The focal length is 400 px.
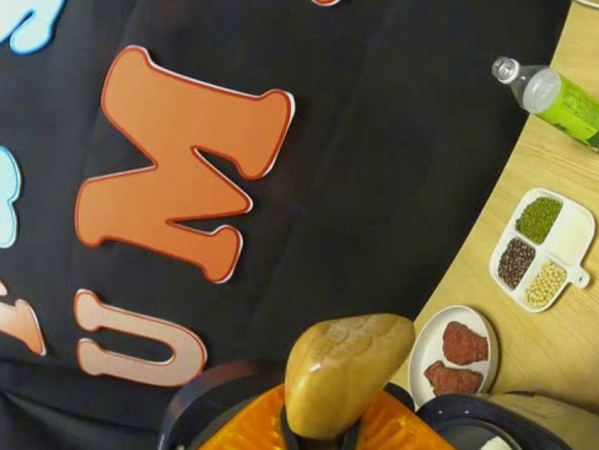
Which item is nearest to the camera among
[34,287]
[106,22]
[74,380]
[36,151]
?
[106,22]

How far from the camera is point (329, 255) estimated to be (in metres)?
0.678

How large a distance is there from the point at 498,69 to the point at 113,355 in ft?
3.076

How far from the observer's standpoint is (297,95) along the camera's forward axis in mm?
555

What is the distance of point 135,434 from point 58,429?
0.240 metres

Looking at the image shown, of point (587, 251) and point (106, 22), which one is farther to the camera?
point (106, 22)

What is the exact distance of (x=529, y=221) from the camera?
1.621 feet

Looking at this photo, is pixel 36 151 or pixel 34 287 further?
pixel 34 287

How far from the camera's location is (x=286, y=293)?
0.708 m

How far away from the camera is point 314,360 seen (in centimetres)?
9.9

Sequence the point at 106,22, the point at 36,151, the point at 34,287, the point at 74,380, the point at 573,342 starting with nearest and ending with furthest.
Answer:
the point at 573,342 → the point at 106,22 → the point at 36,151 → the point at 34,287 → the point at 74,380

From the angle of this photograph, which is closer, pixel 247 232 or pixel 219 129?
pixel 219 129

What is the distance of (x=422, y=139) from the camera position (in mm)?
598

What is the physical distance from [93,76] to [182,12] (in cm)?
17.9

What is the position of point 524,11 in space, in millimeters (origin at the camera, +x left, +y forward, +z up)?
(-385, 491, 409)

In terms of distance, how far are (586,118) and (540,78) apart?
78mm

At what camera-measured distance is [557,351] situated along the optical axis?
387 mm

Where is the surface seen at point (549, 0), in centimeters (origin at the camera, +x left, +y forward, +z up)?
(-44.2, 47.7, 44.6)

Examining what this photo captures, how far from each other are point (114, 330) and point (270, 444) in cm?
77.5

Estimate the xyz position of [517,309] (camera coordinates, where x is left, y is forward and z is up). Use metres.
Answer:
(-0.312, 0.490, -0.142)

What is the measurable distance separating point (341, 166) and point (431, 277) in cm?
31.0

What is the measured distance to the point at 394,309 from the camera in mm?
749

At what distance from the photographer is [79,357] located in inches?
30.86
